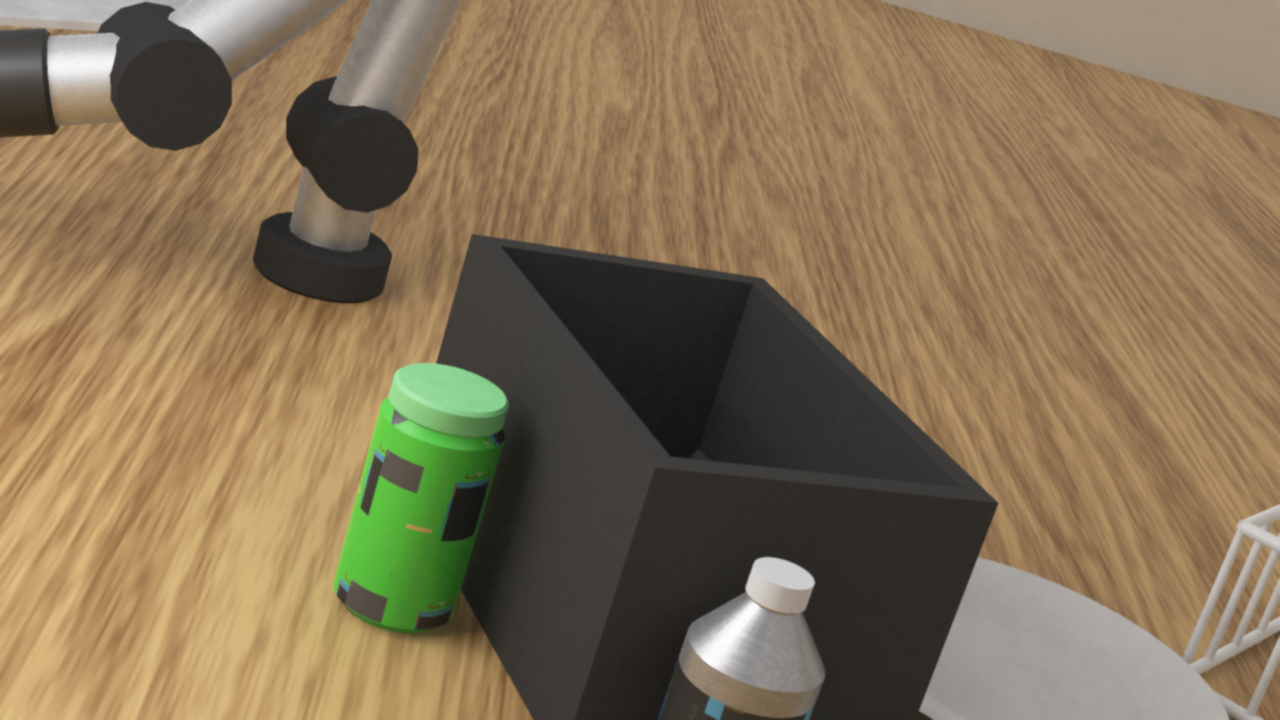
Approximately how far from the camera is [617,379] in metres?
1.315

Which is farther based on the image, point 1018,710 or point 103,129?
point 103,129

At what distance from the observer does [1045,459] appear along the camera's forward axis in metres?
1.700

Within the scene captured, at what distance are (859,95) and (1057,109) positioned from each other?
48.0 cm

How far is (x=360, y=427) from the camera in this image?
137.1 cm

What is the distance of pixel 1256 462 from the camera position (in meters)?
1.854

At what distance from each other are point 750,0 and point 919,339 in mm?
1517

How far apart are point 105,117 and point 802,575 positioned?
0.648 metres

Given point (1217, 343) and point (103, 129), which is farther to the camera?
point (1217, 343)

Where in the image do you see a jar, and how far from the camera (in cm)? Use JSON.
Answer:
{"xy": [421, 498], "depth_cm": 110.1}

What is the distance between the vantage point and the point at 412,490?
1.100m

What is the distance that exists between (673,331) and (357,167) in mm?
337

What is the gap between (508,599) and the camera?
1.139 metres

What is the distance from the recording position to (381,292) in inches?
62.97

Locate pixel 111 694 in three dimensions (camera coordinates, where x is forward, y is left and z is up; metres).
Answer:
(1.002, 0.251, -0.159)

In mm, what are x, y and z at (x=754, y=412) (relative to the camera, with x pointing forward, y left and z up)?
(1300, -71, -32)

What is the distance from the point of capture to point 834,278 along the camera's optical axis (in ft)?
6.587

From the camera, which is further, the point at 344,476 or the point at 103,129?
the point at 103,129
